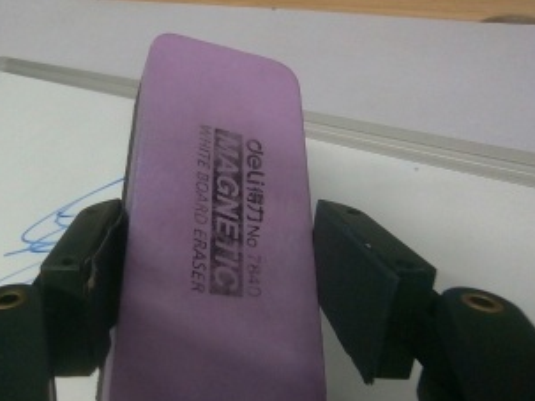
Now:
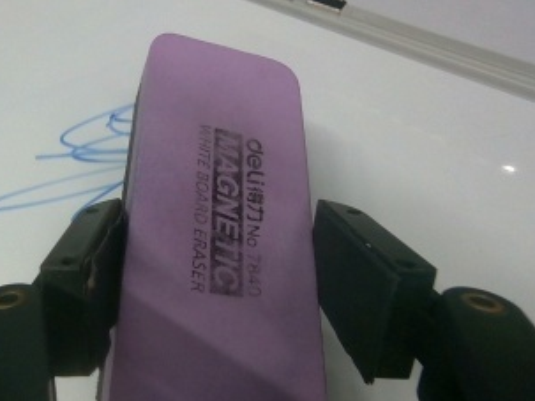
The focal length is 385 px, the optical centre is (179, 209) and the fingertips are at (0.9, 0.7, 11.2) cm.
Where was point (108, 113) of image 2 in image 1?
[57, 211]
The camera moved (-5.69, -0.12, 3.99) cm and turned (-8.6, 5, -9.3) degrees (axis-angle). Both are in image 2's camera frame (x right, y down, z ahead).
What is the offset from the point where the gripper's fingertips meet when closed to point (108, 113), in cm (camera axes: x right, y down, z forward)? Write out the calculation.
Match in image 1: (57, 211)
Lens distortion: small
Without the rotation = (57, 211) rotated by (8.6, -5, 9.3) degrees = (23, 129)
Disparity in x = 23 - 108 = -85 px
Pixels from centre = 23 - 179 = -156 px
Depth = (focal length * move right - pixels from centre * move ahead) / disparity = (385 * (-5.69) - (-156) * 3.99) / (-85) = (-2190.65 - (-622.44)) / (-85) = -1568.21 / (-85) = 18.4 cm
Right of the camera = (x - centre x) * depth / focal length = (108 - 179) * 18.4 / 385 = -3.4 cm
Down from the camera = (y - centre y) * depth / focal length = (113 - 209) * 18.4 / 385 = -4.6 cm
From the fingertips = (right, down, depth) - fingertips = (-3.4, -4.6, 18.4) - (0.9, 0.7, 11.2) = (-4.3, -5.3, 7.2) cm
Is that point where the fingertips would close? no
